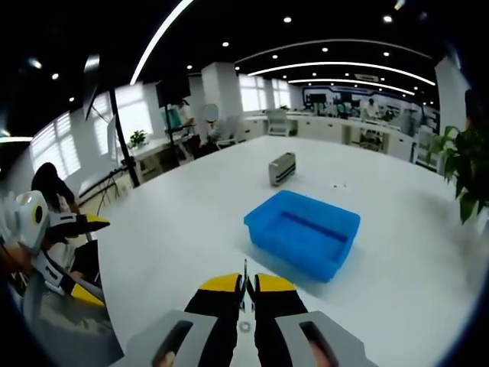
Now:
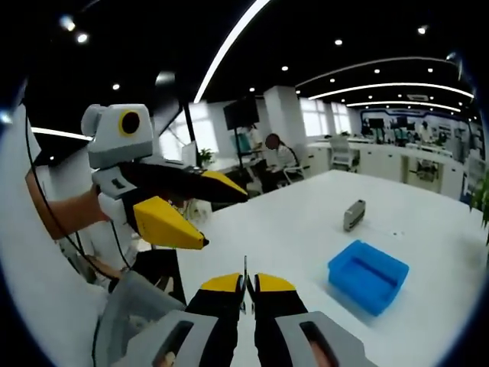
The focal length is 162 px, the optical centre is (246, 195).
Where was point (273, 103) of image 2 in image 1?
[211, 79]
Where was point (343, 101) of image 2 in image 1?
[285, 77]
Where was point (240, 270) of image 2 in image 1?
[151, 241]
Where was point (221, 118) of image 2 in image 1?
[154, 97]
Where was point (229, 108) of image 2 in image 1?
[160, 85]
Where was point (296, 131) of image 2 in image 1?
[232, 106]
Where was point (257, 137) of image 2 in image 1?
[188, 112]
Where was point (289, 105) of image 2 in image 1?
[227, 81]
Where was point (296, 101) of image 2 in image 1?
[234, 77]
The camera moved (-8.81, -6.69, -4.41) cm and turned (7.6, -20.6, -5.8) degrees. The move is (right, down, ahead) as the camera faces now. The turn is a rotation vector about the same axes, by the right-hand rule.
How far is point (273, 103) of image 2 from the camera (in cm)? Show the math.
Same point in image 1: (211, 79)
Lens distortion: too large to triangulate
Depth ≈ 384.6 cm
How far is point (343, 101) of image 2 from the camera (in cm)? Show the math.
Same point in image 1: (285, 77)
Lens distortion: too large to triangulate
Depth ≈ 476.3 cm
